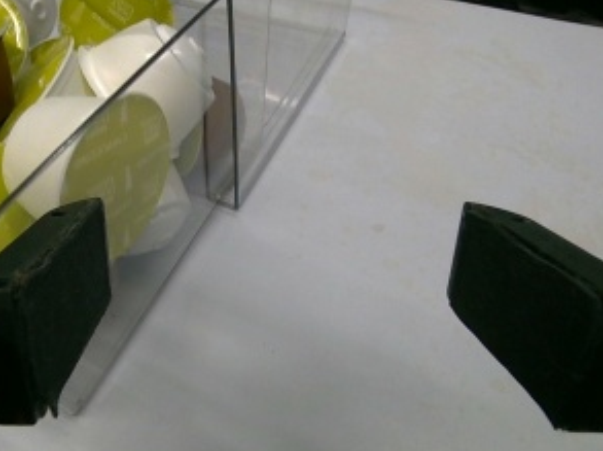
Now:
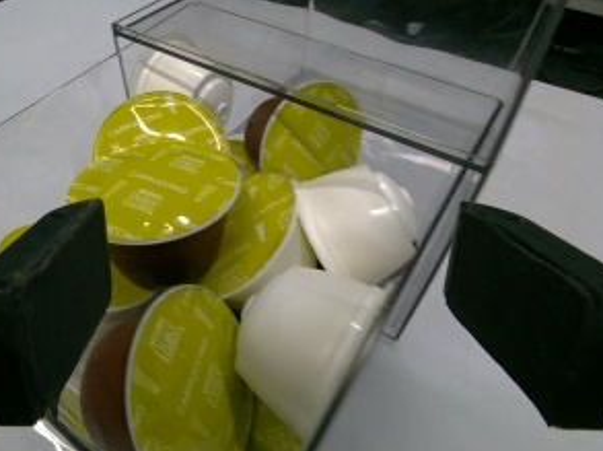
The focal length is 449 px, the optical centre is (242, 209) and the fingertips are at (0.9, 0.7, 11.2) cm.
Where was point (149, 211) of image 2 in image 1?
out of view
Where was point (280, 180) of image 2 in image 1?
[66, 40]
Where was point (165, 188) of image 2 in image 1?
out of view
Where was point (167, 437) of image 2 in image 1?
out of view
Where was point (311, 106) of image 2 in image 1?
out of view
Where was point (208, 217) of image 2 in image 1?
out of view
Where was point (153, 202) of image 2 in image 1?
out of view
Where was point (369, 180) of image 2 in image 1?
[147, 27]
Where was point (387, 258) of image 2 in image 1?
[178, 100]
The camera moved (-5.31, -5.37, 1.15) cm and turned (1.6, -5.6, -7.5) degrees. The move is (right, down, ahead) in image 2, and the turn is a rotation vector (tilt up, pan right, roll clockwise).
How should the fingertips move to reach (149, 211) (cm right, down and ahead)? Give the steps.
In image 1: out of view, so can't triangulate
Estimated depth: about 12.8 cm
Right of the camera = (x - centre x) * depth / focal length = (149 - 242) * 12.8 / 449 = -2.7 cm
Down from the camera = (y - centre y) * depth / focal length = (211 - 209) * 12.8 / 449 = 0.1 cm
Offset = (right, down, depth) - fingertips = (-2.7, 0.1, 12.8) - (0.9, 0.7, 11.2) = (-3.6, -0.6, 1.6) cm
Is that point where the fingertips would close? no
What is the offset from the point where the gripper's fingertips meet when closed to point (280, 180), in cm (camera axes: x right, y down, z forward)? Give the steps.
In image 1: (66, 40)
Lens distortion: small
With the camera's turn undone = (66, 40) rotated by (-1.6, 5.6, 7.5) degrees = (138, 41)
Disparity in x = 138 - 280 = -142 px
Pixels from centre = 138 - 242 = -104 px
Depth = (focal length * move right - pixels from centre * move ahead) / disparity = (449 * (-5.31) - (-104) * 1.15) / (-142) = (-2384.19 - (-119.6)) / (-142) = -2264.59 / (-142) = 15.9 cm
Right of the camera = (x - centre x) * depth / focal length = (280 - 242) * 15.9 / 449 = 1.3 cm
Down from the camera = (y - centre y) * depth / focal length = (180 - 209) * 15.9 / 449 = -1.0 cm
Offset = (right, down, depth) - fingertips = (1.3, -1.0, 15.9) - (0.9, 0.7, 11.2) = (0.4, -1.7, 4.7) cm
Is that point where the fingertips would close? no
